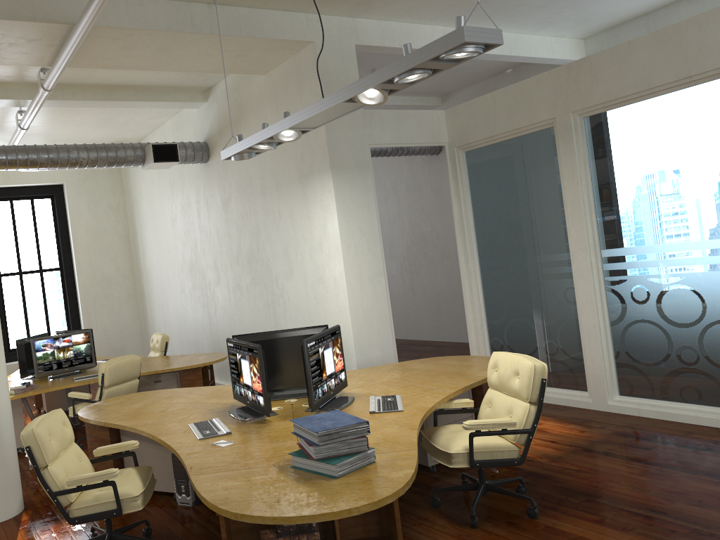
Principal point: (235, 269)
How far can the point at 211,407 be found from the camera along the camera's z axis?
202 inches

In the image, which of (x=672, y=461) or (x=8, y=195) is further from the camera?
(x=8, y=195)

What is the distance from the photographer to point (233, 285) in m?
8.93

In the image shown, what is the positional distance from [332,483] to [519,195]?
4.91 metres

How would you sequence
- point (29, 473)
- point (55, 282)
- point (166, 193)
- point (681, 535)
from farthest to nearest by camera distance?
point (55, 282) > point (166, 193) > point (29, 473) > point (681, 535)

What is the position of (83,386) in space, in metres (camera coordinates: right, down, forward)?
(-2.31, 1.76, 9.46)

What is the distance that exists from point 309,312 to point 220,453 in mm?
3691

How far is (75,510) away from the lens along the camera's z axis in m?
3.95

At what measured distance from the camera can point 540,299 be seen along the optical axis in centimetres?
669

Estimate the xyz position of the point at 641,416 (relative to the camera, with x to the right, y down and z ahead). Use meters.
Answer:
(3.78, 1.37, 5.81)

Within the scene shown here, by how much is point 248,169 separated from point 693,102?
4.70 m

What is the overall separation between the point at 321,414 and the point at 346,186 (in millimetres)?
3694

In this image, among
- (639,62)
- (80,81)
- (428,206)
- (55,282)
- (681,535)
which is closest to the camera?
(681,535)

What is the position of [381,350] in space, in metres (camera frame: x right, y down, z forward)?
(1.59, 0.88, 6.80)

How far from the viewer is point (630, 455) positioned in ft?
16.0

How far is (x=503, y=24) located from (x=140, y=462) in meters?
6.70

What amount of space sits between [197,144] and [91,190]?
4.12m

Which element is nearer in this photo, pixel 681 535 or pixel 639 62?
pixel 681 535

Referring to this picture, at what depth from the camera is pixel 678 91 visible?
5301mm

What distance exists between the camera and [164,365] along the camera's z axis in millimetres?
7927

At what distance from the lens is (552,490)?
4.42 metres

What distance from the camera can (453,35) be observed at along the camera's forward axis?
11.1ft

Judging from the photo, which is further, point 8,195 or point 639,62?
point 8,195
